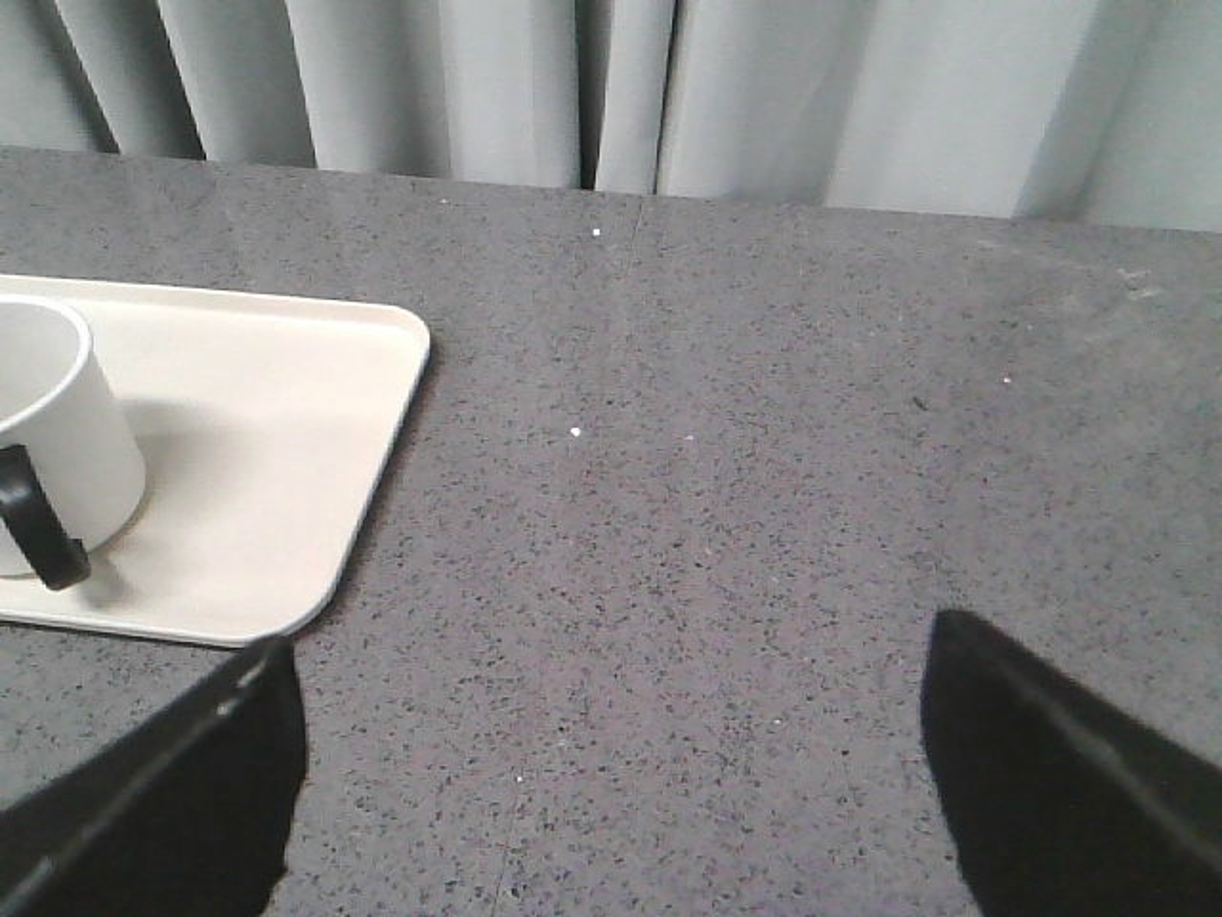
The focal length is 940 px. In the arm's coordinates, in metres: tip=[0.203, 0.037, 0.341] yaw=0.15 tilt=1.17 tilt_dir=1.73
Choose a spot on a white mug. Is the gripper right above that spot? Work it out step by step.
White mug: at (69, 453)
Where the gripper would land: below the picture
Offset right in the picture ≈ -0.228 m
Offset up in the picture ≈ 0.213 m
Picture right, in the arm's axes = (cos(yaw), sin(yaw)) = (cos(0.15), sin(0.15)) = (0.989, 0.149)
Picture up, in the arm's axes = (-sin(yaw), cos(yaw)) = (-0.149, 0.989)
Move = offset right · picture right + offset up · picture up = -0.228 · (0.989, 0.149) + 0.213 · (-0.149, 0.989) = (-0.257, 0.177) m
New position = tip + move = (0.203, 0.037) + (-0.257, 0.177) = (-0.054, 0.214) m
Distance to move = √((-0.257)² + 0.177²) = 0.312 m
Lined up (within 0.02 m)? 0.312 ≥ 0.02, so no
